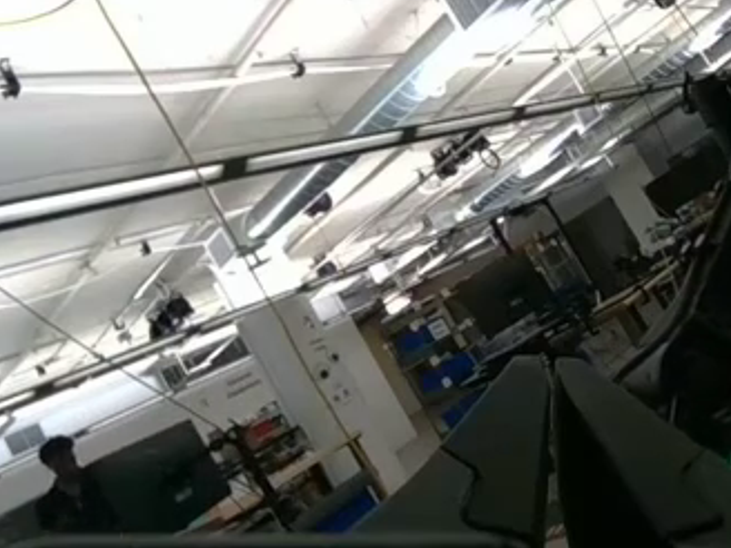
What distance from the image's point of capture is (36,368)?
519.5 cm

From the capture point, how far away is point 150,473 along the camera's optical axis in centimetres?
320.3

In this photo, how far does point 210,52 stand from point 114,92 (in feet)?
1.522

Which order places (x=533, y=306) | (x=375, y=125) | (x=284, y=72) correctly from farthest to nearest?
(x=533, y=306), (x=375, y=125), (x=284, y=72)

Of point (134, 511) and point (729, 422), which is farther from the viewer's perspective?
point (134, 511)

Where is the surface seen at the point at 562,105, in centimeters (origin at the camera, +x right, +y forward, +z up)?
(142.5, 503.9, 121.6)

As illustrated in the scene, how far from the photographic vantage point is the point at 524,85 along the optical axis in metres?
5.174

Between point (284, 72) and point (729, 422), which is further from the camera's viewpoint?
point (284, 72)

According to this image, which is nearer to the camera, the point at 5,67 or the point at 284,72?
the point at 5,67

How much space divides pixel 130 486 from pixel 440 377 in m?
2.584

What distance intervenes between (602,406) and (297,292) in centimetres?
537.0

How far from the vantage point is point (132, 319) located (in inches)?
208.01

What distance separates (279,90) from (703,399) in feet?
12.722

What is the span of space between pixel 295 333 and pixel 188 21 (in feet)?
8.627

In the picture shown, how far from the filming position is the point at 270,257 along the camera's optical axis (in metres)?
5.367

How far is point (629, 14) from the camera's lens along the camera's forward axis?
15.873ft

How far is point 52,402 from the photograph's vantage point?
5.027 m

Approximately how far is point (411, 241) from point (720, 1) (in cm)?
284.3

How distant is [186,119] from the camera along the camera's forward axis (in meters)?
3.883

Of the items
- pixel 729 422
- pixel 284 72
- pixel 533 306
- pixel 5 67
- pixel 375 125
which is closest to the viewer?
pixel 729 422

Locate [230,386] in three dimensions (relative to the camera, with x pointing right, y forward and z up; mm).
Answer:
(-905, 5228, -778)

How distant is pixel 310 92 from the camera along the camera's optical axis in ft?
14.046

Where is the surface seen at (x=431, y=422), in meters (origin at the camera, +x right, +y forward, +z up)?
(0.485, 5.181, -1.060)
